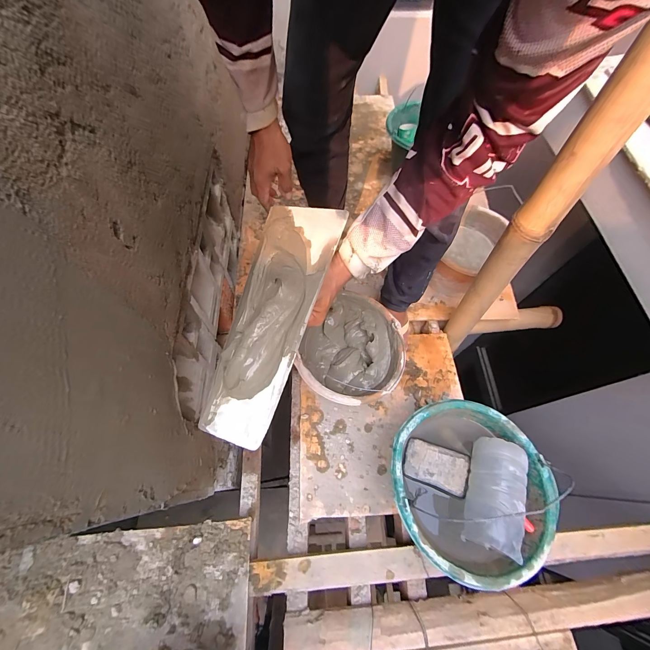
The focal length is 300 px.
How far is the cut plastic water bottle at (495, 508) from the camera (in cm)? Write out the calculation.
Edges: (499, 438), (491, 549)
Actual size: about 18.9 cm
Size in the image = sqrt((499 - 491)^2 + (549 - 438)^2) = 111 px
Distance from the camera = focal length * actual size / size in the image = 300 * 18.9 / 111 = 51.1 cm
